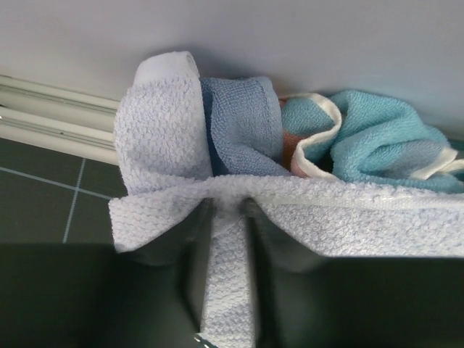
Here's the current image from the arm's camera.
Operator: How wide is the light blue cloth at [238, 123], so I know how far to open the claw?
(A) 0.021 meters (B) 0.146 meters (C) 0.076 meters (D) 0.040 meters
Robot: (D)
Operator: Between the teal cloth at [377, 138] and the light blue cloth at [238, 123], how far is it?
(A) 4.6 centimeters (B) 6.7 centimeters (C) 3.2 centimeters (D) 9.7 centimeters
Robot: (B)
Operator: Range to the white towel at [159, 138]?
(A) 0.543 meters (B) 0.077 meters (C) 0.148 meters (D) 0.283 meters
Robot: (C)
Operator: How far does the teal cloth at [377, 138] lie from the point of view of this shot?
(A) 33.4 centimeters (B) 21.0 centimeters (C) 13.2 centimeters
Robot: (C)
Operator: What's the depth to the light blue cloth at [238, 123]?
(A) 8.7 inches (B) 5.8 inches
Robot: (B)
